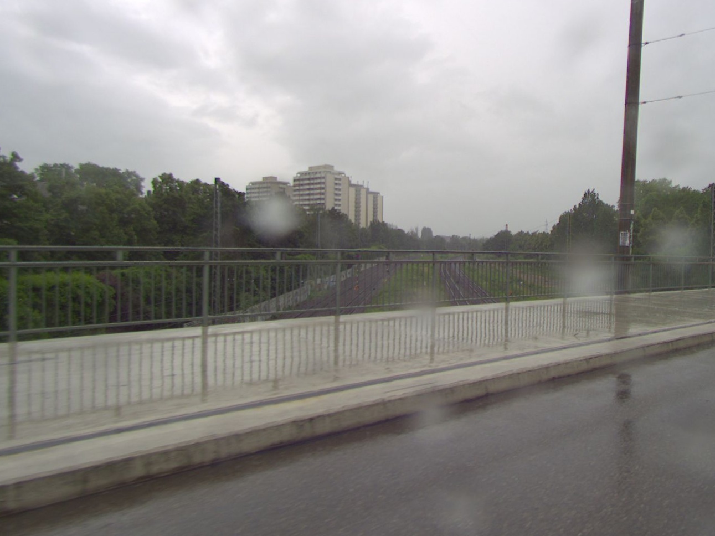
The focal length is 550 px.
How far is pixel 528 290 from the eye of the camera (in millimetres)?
13202

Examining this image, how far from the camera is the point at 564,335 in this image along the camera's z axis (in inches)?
319

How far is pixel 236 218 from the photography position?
202 ft

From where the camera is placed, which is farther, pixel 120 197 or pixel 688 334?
pixel 120 197

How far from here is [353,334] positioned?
26.9ft

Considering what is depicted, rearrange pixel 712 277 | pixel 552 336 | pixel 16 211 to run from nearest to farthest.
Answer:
pixel 552 336 < pixel 712 277 < pixel 16 211

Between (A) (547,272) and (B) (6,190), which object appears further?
(B) (6,190)

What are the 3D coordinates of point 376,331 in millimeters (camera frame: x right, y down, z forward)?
(308, 927, 8455)

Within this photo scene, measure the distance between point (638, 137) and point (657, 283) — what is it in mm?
4674

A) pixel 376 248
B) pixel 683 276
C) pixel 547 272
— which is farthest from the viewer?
pixel 683 276

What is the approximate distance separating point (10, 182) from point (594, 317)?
166 feet

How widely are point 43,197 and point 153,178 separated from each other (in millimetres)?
19226

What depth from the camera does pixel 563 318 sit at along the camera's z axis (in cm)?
1019

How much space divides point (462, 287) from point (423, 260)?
131 centimetres

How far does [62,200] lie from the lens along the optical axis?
5637 cm

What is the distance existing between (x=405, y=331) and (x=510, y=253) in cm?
554

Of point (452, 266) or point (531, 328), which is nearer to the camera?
point (531, 328)

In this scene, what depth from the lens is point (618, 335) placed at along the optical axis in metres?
8.33

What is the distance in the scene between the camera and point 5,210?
151 feet

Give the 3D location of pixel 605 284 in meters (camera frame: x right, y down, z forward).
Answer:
(7.19, 0.47, 15.28)

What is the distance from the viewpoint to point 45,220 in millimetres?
48536

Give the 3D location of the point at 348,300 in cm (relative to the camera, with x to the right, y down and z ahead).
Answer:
(-15, 58, 1031)

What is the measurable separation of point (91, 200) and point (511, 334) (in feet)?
187
